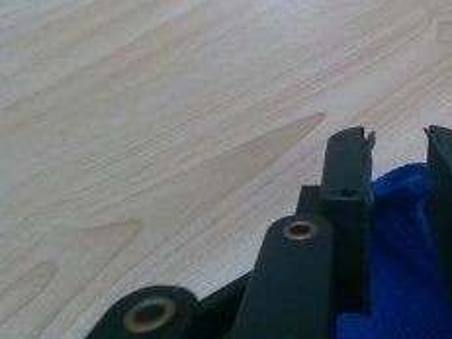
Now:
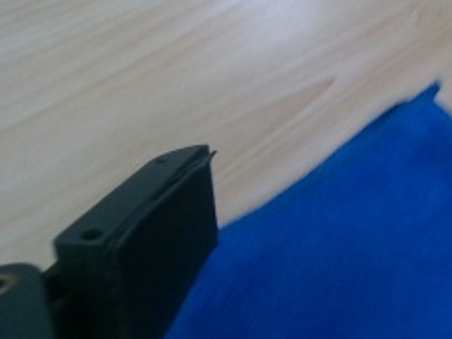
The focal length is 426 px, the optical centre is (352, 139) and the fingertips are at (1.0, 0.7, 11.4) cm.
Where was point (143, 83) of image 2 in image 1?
[69, 110]
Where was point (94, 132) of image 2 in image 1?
out of view
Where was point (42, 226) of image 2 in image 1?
out of view
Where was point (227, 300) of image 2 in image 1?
out of view
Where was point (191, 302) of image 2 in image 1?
out of view
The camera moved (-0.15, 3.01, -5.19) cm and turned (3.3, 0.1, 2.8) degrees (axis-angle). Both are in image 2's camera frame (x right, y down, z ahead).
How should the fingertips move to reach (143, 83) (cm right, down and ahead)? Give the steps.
Same point in image 1: (69, 110)
Lens distortion: small
With the camera's turn undone = (69, 110) rotated by (-3.3, -0.1, -2.8) degrees = (68, 148)
Disparity in x = 68 - 143 = -75 px
Pixels from centre = 68 - 352 = -284 px
Depth = (focal length · move right - pixels from centre · move ahead) / disparity = (426 · (-0.15) - (-284) · (-5.19)) / (-75) = (-63.9 - 1473.96) / (-75) = -1537.86 / (-75) = 20.5 cm
Right of the camera = (x - centre x) · depth / focal length = (143 - 352) · 20.5 / 426 = -10.1 cm
Down from the camera = (y - centre y) · depth / focal length = (83 - 139) · 20.5 / 426 = -2.7 cm
Offset = (right, down, depth) - fingertips = (-10.1, -2.7, 20.5) - (1.0, 0.7, 11.4) = (-11.1, -3.4, 9.1) cm
Is that point where the fingertips would close? no
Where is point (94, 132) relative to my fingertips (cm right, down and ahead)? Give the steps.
Same point in image 1: out of view, so can't triangulate
Depth by eye ≈ 18.5 cm
Right of the camera = (x - centre x) · depth / focal length = (94 - 352) · 18.5 / 426 = -11.2 cm
Down from the camera = (y - centre y) · depth / focal length = (132 - 139) · 18.5 / 426 = -0.3 cm
Offset = (right, down, depth) - fingertips = (-11.2, -0.3, 18.5) - (1.0, 0.7, 11.4) = (-12.2, -1.0, 7.1) cm
Is that point where the fingertips would close? no
